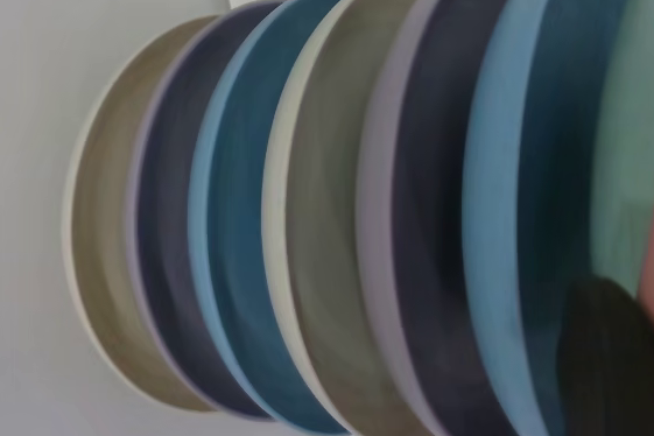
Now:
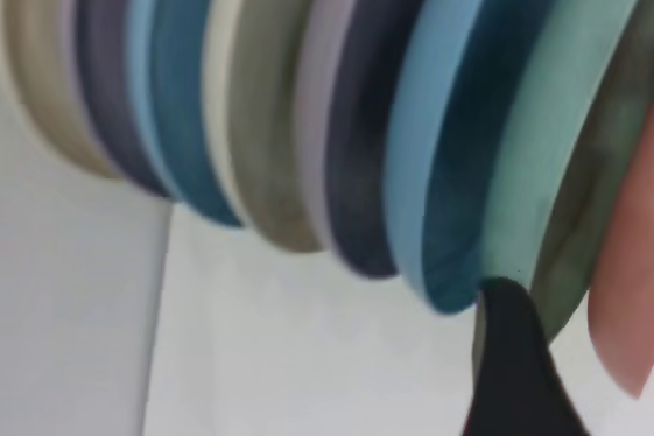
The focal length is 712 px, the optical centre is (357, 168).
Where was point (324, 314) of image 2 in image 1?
out of view
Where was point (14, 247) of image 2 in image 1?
out of view
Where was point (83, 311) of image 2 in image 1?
out of view
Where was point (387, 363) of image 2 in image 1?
out of view
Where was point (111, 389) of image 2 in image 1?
out of view
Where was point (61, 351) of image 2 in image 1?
out of view
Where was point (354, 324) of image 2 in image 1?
out of view
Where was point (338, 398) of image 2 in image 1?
out of view
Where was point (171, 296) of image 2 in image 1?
out of view
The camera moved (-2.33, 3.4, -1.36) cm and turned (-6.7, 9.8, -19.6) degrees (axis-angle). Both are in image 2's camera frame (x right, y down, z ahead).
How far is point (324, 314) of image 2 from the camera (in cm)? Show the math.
Match in image 1: out of view, so can't triangulate
Depth ≈ 48.0 cm
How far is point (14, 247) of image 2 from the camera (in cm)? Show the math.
Match in image 1: out of view, so can't triangulate
Depth ≈ 45.6 cm
